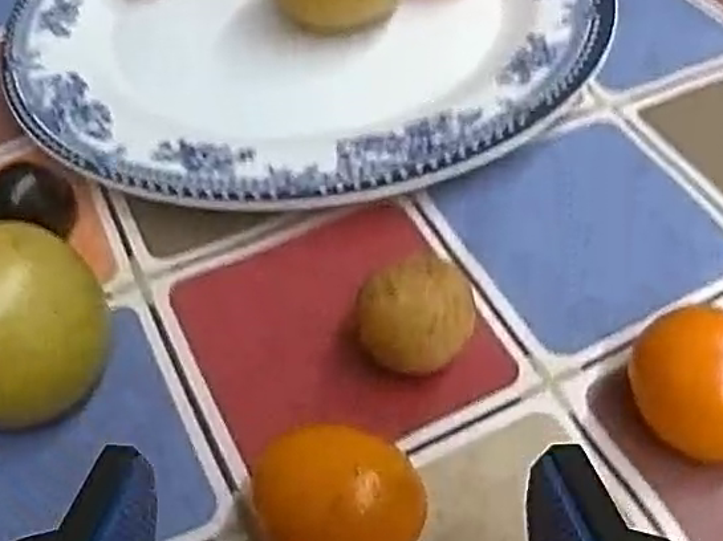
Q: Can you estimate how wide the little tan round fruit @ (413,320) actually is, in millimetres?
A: ~27 mm
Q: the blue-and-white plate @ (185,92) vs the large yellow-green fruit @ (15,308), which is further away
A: the blue-and-white plate
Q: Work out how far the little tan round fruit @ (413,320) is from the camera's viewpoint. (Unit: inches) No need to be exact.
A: ~7 in
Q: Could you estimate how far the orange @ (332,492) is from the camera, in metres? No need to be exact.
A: ~0.15 m
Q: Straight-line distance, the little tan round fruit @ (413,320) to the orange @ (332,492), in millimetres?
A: ~45 mm
